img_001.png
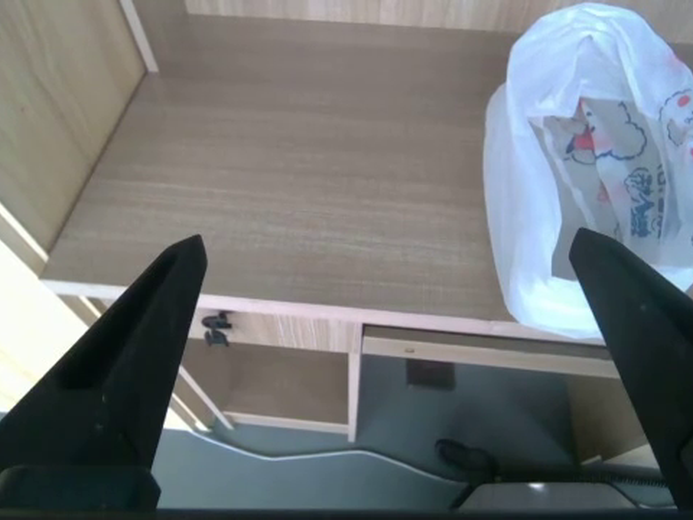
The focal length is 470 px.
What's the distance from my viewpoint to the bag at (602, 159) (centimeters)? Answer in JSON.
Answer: {"value_cm": 53.3}
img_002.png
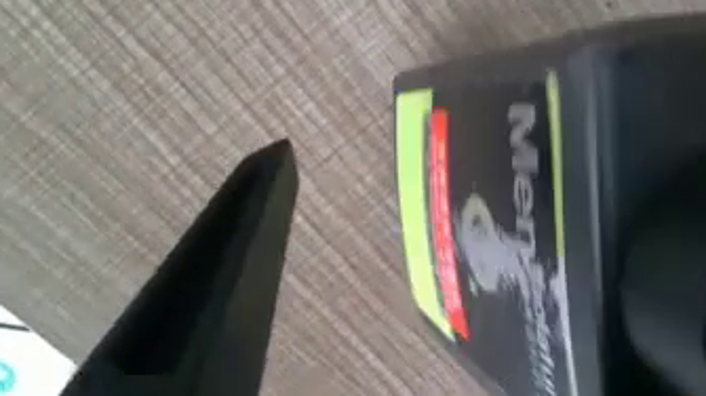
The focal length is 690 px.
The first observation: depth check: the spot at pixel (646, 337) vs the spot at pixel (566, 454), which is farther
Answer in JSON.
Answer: {"value": "spot at pixel (566, 454)"}
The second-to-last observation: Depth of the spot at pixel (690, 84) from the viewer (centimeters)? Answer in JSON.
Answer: {"value_cm": 46.9}
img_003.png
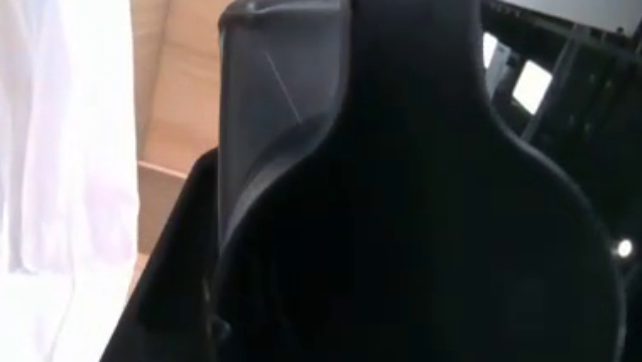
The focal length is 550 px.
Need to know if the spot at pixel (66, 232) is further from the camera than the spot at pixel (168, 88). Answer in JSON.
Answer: {"value": false}
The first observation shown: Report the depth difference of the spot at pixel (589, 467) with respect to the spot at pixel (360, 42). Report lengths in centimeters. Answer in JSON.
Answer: {"value_cm": 35.3}
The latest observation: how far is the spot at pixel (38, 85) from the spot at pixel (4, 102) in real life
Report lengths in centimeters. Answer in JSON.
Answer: {"value_cm": 2.6}
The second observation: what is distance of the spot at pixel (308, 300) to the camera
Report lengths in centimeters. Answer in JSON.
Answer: {"value_cm": 18.9}
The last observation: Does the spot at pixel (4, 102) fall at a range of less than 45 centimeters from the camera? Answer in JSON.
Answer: {"value": true}
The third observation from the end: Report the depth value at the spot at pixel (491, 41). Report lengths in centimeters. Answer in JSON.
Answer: {"value_cm": 66.9}
